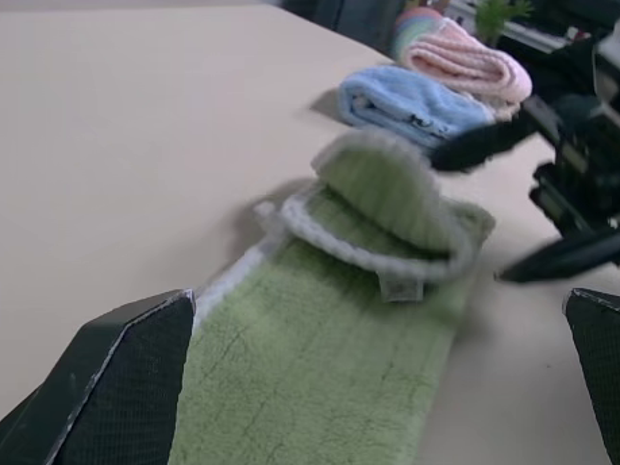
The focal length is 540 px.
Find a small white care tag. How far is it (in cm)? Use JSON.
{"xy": [399, 289], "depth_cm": 26.8}
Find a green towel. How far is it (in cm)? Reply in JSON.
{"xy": [311, 375], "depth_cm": 21.4}
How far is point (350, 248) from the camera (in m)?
0.27
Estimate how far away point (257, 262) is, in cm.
26.2
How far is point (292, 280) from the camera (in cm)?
25.8
